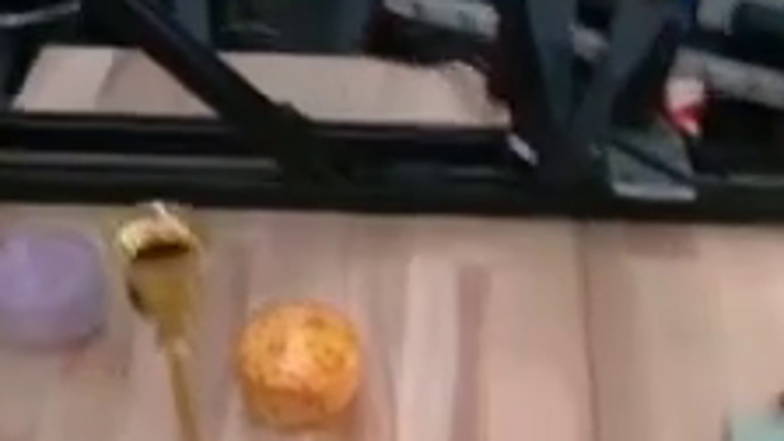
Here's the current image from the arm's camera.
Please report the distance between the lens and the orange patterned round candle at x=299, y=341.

Around 21.6 inches

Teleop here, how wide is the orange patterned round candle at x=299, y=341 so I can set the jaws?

Around 2.3 inches

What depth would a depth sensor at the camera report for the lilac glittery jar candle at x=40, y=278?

Around 22.8 inches

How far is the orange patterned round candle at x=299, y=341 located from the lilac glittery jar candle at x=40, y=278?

Around 5.7 inches

